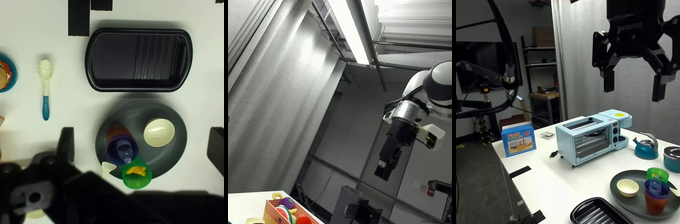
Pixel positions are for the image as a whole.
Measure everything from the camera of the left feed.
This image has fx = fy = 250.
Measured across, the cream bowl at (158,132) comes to 85 mm.
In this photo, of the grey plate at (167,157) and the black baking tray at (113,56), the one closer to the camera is the black baking tray.
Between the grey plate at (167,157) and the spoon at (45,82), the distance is 402 mm.
